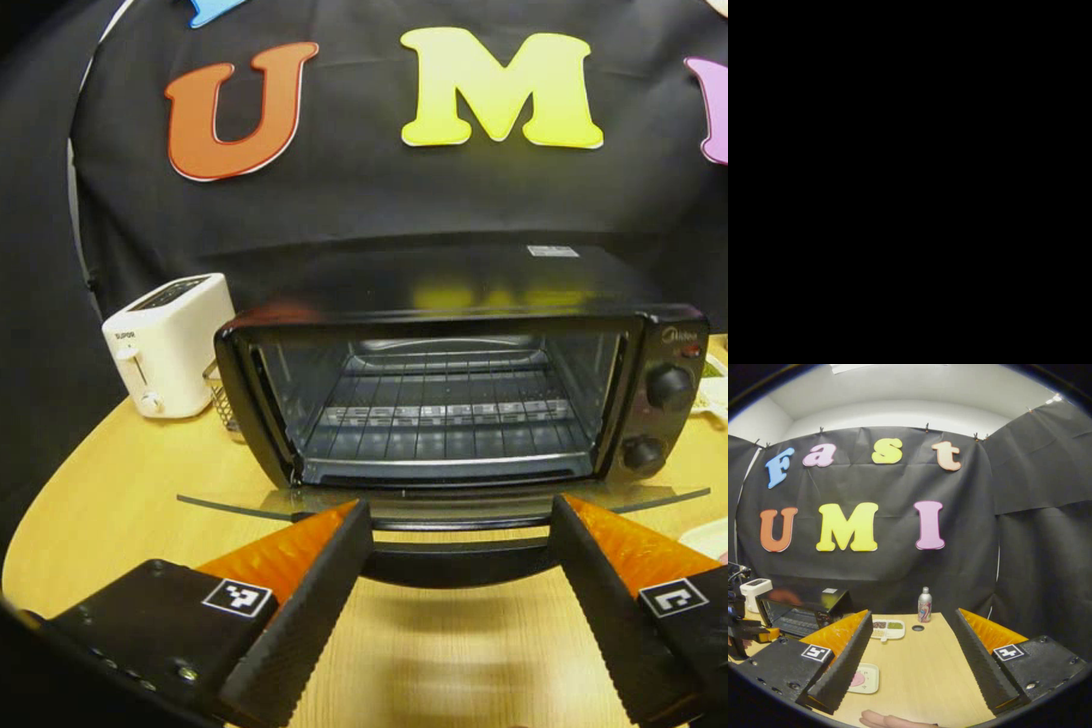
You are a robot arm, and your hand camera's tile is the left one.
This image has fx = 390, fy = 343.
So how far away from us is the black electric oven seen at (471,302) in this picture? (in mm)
About 210 mm from the camera.
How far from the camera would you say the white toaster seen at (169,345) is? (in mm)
411 mm, roughly.
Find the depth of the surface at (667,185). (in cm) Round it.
Roughly 41 cm from the viewpoint.
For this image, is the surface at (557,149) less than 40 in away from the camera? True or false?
true
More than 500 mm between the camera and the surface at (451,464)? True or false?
false
